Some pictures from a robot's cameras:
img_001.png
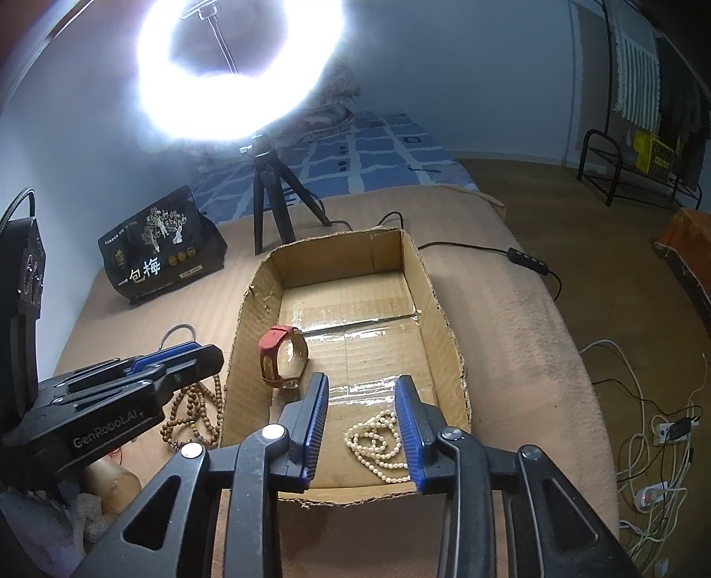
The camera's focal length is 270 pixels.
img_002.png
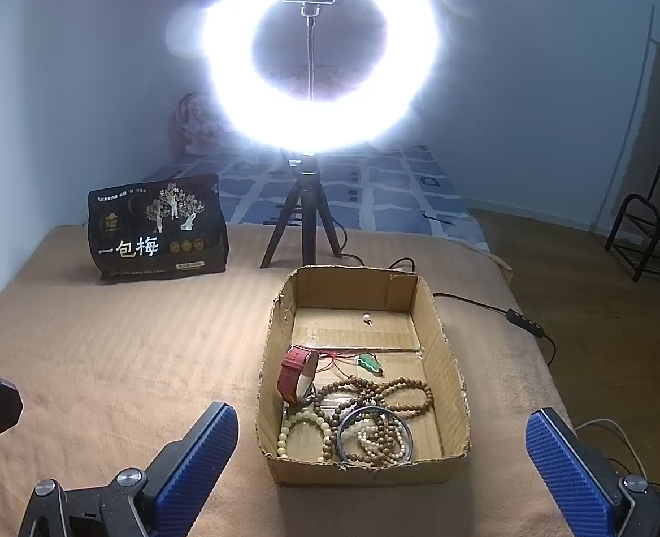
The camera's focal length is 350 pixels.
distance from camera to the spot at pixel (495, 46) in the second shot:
51.6 in
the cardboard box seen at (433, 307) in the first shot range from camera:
9.0 in
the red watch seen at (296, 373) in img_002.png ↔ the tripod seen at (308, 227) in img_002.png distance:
8.9 in
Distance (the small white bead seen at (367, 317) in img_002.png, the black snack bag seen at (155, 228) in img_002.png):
14.0 in
